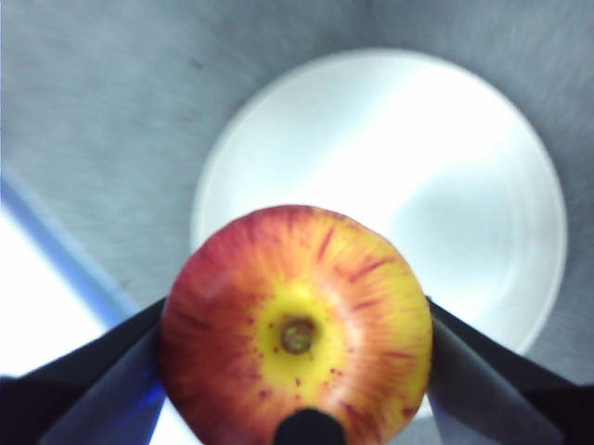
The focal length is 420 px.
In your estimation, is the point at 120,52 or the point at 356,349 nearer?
the point at 356,349

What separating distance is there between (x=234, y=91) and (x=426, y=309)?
8.71 inches

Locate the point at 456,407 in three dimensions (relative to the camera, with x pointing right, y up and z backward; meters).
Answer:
(0.036, -0.045, -0.101)

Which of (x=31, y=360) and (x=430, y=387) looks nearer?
(x=430, y=387)

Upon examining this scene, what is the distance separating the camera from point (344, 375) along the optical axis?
89 millimetres

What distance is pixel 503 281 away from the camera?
22.9 centimetres

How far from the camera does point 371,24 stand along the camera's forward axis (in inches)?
10.41

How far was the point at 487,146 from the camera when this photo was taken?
23.6 centimetres

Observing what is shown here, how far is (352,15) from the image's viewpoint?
0.267 meters

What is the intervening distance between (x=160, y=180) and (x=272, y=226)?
212mm

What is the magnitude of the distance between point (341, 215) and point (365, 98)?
16.7 centimetres

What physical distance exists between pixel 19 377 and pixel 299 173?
0.214 meters

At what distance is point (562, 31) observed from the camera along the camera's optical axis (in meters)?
0.241

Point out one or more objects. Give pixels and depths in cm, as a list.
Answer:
- apple (297, 325): 9.0 cm
- plate (390, 195): 25.4 cm

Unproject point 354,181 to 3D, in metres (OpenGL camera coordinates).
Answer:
(0.031, 0.025, -0.259)

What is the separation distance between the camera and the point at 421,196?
250mm

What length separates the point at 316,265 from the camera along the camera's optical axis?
3.65 inches
